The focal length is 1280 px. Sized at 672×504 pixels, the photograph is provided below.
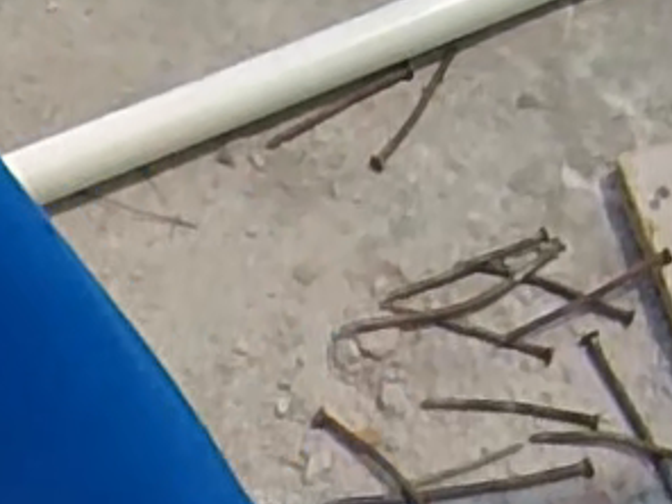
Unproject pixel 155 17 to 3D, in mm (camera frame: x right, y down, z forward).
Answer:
(-85, -111, 604)

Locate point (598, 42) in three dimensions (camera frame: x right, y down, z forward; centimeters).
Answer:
(12.1, -9.7, 59.3)

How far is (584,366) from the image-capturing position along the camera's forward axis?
515 mm

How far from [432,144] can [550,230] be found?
68mm

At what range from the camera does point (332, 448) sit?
503mm

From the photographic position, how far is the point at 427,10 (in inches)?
22.75

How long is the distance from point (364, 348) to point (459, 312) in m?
0.043

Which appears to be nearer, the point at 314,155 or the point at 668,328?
the point at 668,328

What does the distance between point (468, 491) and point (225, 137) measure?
19.2 cm

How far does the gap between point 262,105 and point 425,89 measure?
0.076 m

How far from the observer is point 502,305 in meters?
0.528

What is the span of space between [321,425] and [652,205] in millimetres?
165

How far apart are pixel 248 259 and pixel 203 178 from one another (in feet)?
0.158

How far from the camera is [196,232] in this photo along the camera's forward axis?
553mm

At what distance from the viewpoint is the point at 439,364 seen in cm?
51.7

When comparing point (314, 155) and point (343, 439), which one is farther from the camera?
point (314, 155)

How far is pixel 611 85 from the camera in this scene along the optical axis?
584 mm

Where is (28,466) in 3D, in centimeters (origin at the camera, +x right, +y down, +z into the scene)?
(-6.1, 4.2, 25.2)

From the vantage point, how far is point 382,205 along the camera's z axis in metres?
0.558

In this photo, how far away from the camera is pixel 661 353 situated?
517mm
